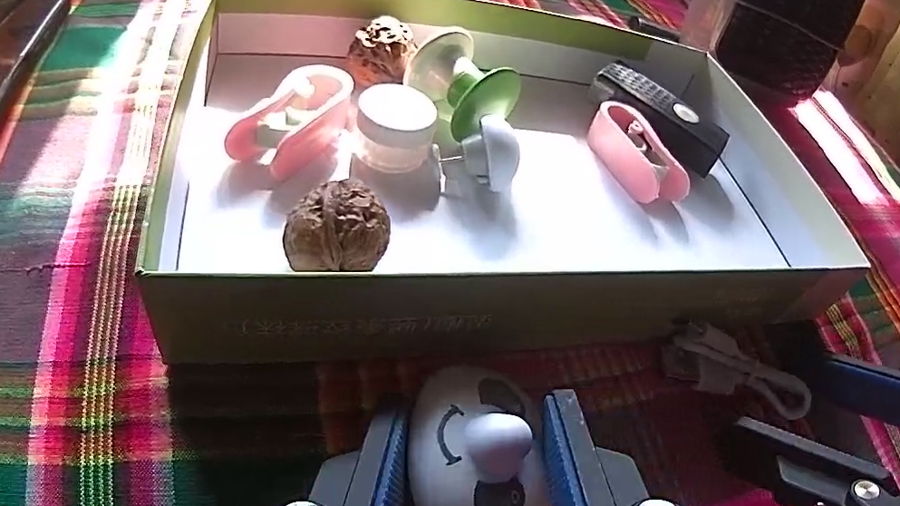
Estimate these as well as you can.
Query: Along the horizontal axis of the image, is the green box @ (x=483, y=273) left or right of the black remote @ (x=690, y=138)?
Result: left
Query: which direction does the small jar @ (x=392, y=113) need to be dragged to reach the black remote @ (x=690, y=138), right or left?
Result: right
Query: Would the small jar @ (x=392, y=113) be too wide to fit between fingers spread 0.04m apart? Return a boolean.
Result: false
